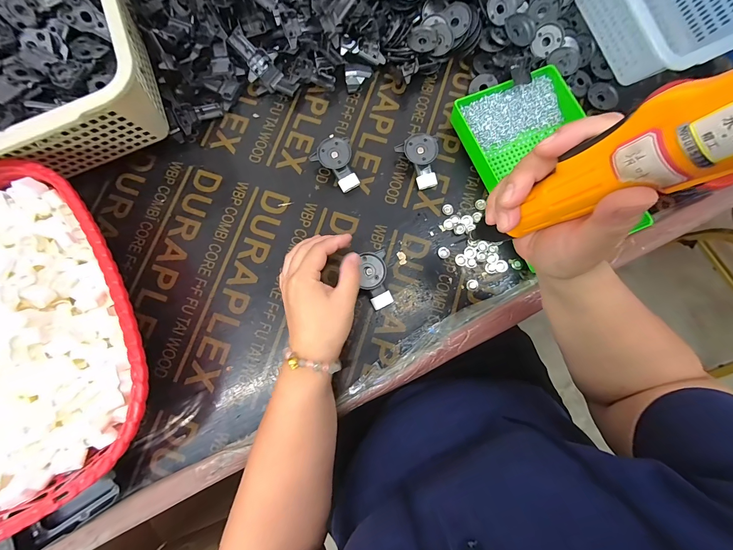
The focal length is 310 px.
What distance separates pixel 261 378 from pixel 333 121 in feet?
1.183

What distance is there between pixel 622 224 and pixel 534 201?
0.058 m

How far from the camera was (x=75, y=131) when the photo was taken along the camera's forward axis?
33.7cm

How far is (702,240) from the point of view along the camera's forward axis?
0.806 meters

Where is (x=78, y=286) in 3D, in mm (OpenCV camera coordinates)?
(-313, 12, 337)

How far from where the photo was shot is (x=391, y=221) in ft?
1.358

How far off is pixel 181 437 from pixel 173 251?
22.6 cm

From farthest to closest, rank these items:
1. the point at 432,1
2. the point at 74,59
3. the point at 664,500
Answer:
the point at 432,1, the point at 74,59, the point at 664,500

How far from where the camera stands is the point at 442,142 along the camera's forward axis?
437 millimetres

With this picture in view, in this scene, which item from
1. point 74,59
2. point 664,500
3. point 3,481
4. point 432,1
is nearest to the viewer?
point 664,500

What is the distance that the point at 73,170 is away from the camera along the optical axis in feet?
1.282

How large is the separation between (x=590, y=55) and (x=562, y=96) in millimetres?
110

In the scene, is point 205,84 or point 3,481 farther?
point 205,84

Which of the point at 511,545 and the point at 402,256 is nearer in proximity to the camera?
the point at 511,545

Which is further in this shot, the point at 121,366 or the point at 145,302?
the point at 145,302

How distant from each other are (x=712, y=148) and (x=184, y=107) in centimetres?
53.2

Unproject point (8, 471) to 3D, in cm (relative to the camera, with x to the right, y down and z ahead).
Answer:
(-32.4, 17.8, 28.1)

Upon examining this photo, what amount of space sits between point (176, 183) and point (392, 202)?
295 mm

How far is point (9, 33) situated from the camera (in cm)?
33.2

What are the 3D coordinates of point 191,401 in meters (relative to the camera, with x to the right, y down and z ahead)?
(-0.207, 0.149, 0.365)

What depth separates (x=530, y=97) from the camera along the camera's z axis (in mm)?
419

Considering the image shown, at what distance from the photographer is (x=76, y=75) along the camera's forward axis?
1.112 ft

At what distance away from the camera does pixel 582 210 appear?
0.637 ft
